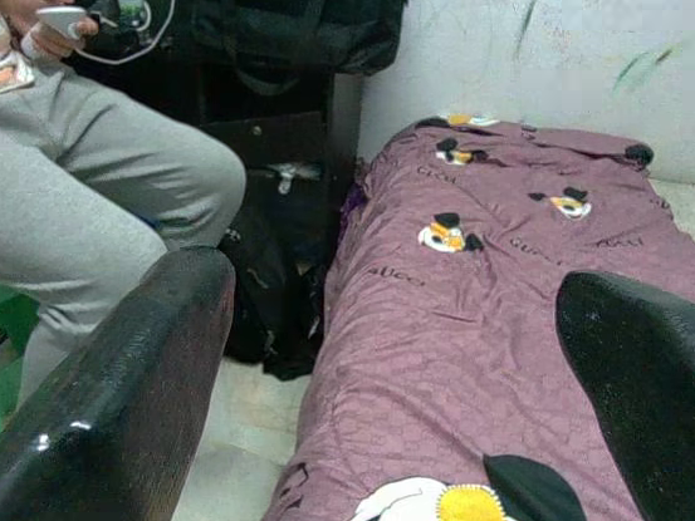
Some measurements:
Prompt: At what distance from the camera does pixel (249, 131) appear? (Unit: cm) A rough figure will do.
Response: 112 centimeters

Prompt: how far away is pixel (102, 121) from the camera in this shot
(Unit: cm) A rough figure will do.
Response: 80 centimeters

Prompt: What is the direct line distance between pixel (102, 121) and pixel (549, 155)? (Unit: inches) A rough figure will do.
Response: 39 inches

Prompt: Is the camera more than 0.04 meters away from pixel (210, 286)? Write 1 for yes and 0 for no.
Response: 1

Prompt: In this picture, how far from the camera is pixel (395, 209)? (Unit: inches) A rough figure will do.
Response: 40 inches

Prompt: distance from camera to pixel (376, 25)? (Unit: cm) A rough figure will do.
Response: 100 centimeters

